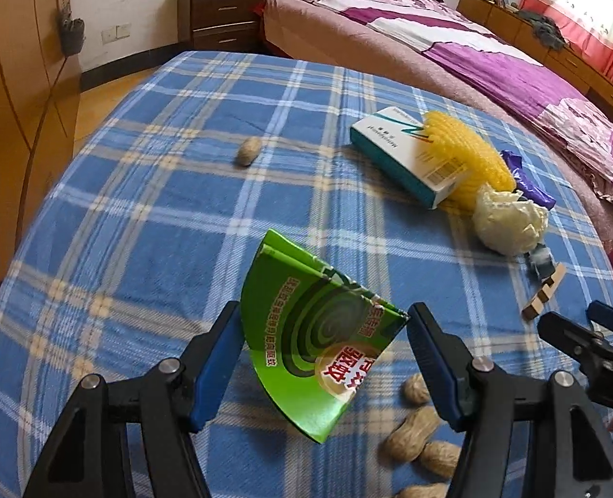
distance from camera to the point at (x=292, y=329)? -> 108 millimetres.
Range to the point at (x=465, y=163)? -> 170 millimetres.
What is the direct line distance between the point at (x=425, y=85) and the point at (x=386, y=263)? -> 798 millimetres.
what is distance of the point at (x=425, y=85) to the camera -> 727 millimetres.
